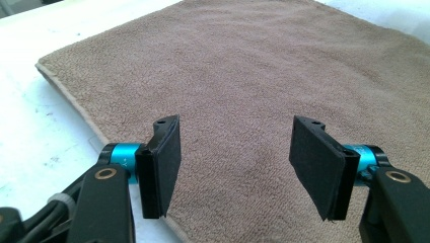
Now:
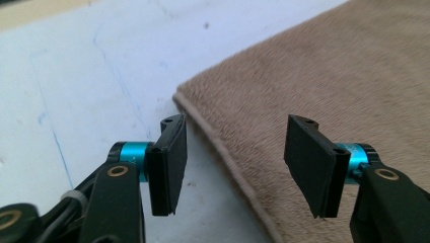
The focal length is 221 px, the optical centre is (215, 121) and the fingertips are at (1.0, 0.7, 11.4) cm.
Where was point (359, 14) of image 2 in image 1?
[173, 12]
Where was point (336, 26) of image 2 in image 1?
[154, 19]
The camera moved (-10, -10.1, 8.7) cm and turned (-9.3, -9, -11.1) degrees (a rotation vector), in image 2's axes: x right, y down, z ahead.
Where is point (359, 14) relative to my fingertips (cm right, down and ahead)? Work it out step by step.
In image 1: (173, 12)
Lens distortion: small
With the camera's turn undone = (173, 12) rotated by (9.3, 9, 11.1) degrees = (233, -39)
Disparity in x = 233 − 359 = -126 px
Pixels from centre = 233 − 215 = 18 px
Depth = (focal length × move right − pixels from centre × move ahead) / disparity = (221 × (-10) − 18 × 8.7) / (-126) = (-2210 − 156.6) / (-126) = -2366.6 / (-126) = 18.8 cm
Right of the camera ≈ 12.4 cm
Down from the camera ≈ -9.2 cm
From the fingertips = (right, down, depth) − fingertips = (12.4, -9.2, 18.8) − (1.0, 0.7, 11.4) = (11.4, -9.9, 7.4) cm
Would closing now pinch that exact spot? no
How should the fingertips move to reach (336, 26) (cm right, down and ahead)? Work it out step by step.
In image 1: (154, 19)
Lens distortion: small
With the camera's turn undone = (154, 19) rotated by (9.3, 9, 11.1) degrees = (211, -33)
Disparity in x = 211 − 336 = -125 px
Pixels from centre = 211 − 215 = -4 px
Depth = (focal length × move right − pixels from centre × move ahead) / disparity = (221 × (-10) − (-4) × 8.7) / (-125) = (-2210 − (-34.8)) / (-125) = -2175.2 / (-125) = 17.4 cm
Right of the camera = (x − centre x) × depth / focal length = (336 − 215) × 17.4 / 221 = 9.5 cm
Down from the camera = (y − centre y) × depth / focal length = (26 − 121) × 17.4 / 221 = -7.5 cm
From the fingertips = (right, down, depth) − fingertips = (9.5, -7.5, 17.4) − (1.0, 0.7, 11.4) = (8.5, -8.2, 6.0) cm
Would closing now pinch that exact spot? no
